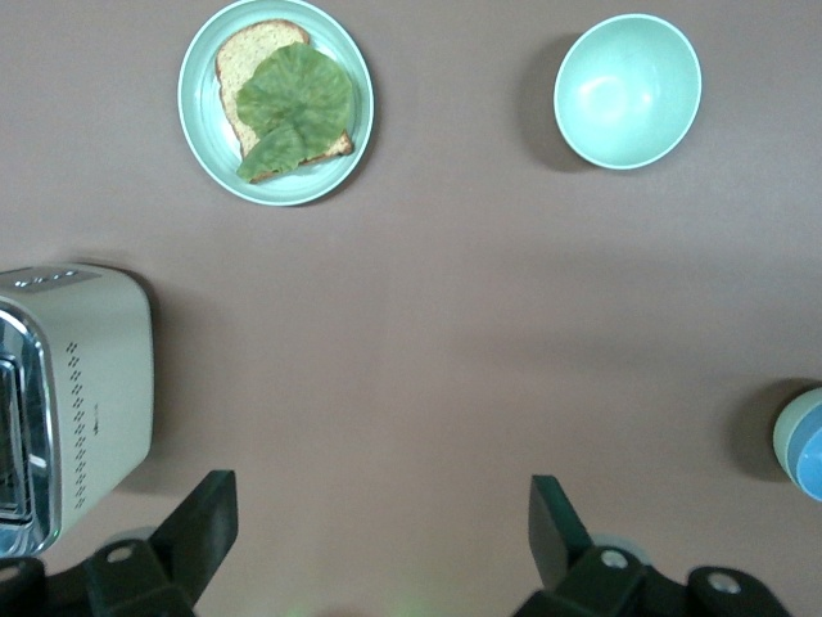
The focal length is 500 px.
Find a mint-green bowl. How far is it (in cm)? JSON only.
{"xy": [627, 91], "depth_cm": 49.9}
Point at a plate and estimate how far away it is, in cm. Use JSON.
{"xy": [198, 103], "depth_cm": 51.0}
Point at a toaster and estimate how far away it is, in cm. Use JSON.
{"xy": [80, 384], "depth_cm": 45.0}
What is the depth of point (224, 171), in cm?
52.3
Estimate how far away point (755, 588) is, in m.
0.10
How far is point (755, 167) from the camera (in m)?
0.52
